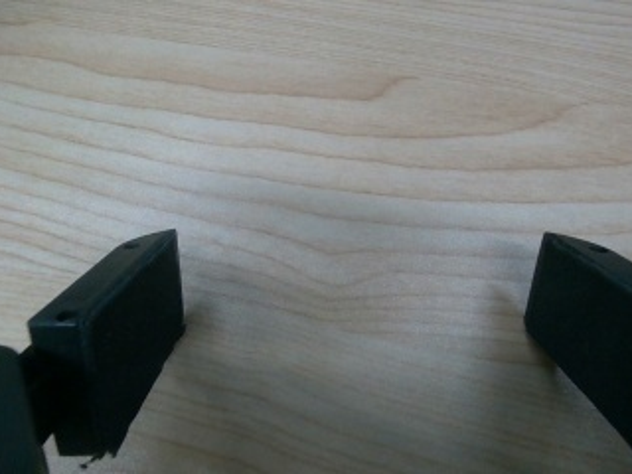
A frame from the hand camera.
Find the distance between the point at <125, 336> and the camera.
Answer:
Around 6.8 centimetres.
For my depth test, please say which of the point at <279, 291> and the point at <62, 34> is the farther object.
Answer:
The point at <62, 34>.
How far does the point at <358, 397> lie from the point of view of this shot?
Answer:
Around 9.4 centimetres.
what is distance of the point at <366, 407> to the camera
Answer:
Around 9.4 centimetres.
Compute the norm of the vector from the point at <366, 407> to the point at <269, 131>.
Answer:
Around 8.1 centimetres.
